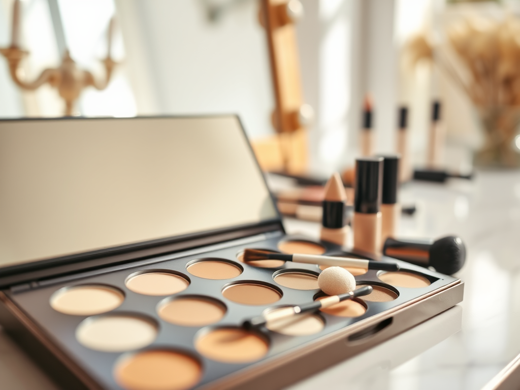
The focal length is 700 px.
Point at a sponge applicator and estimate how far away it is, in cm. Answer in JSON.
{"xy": [336, 281], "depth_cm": 34.3}
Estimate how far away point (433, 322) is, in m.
0.350
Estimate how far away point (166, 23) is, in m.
0.560
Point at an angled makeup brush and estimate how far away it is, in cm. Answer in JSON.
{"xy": [320, 260], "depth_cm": 37.6}
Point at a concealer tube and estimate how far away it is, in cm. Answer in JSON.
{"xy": [368, 204], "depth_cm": 42.0}
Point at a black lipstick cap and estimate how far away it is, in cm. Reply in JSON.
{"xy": [368, 185], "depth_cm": 41.7}
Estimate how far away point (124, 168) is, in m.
0.400
